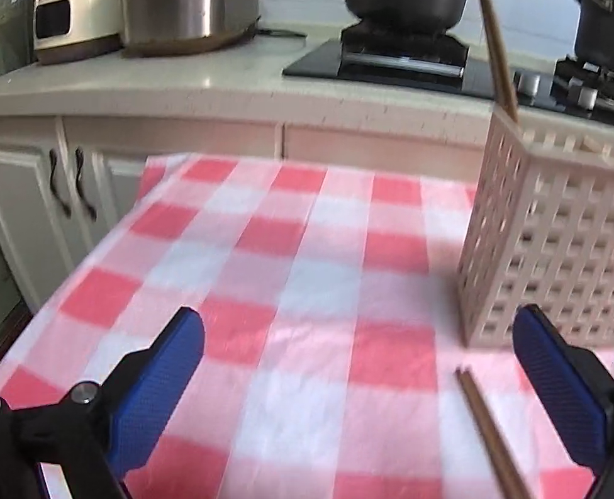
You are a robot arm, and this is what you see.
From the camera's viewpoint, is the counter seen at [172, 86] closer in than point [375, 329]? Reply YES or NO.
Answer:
NO
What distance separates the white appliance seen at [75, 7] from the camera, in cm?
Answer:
Depth: 59.8 centimetres.
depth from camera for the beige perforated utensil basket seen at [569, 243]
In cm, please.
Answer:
18.1 centimetres or so.
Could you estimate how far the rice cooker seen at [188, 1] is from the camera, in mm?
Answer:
Depth: 564 millimetres.
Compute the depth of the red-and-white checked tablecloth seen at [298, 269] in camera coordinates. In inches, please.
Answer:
The red-and-white checked tablecloth seen at [298, 269] sits about 12.5 inches away.
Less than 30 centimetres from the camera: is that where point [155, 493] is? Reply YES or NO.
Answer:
YES
